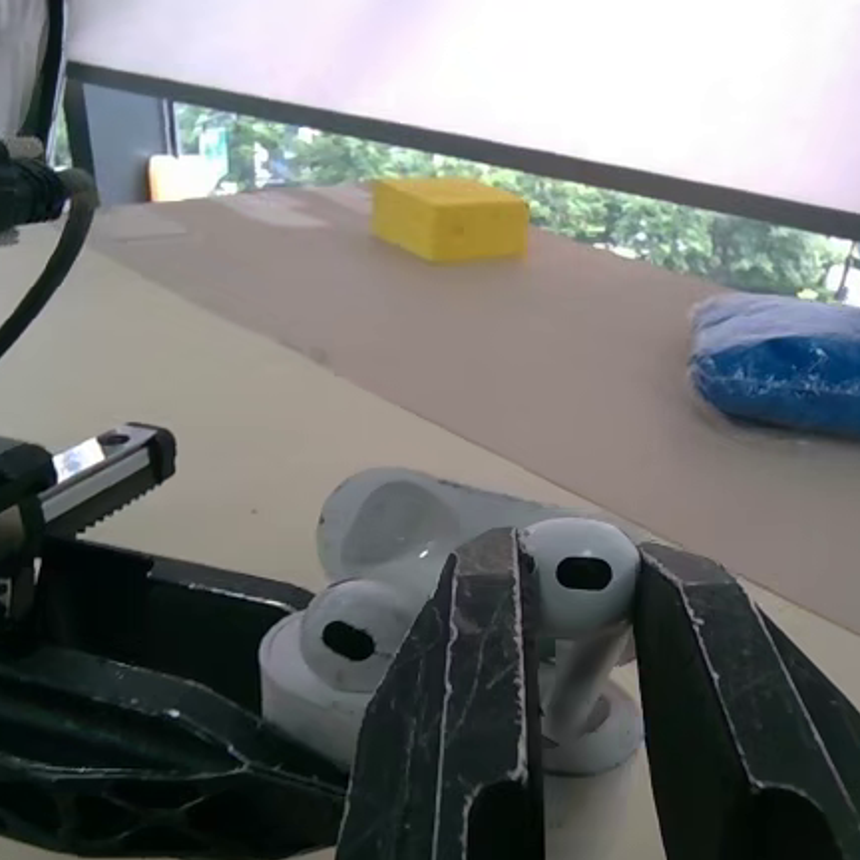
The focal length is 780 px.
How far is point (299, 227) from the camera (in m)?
0.667
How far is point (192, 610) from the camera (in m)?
0.127
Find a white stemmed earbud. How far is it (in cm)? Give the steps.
Location: (327, 655)
Edges: (293, 734), (361, 579)
Span in pixels = sqrt((361 - 293)^2 + (734 - 579)^2) = 169 px
Real span ≈ 2.2 cm
Distance from the camera = focal length * real span / span in pixels = 780 * 2.2 / 169 = 10.2 cm
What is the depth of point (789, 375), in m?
0.387
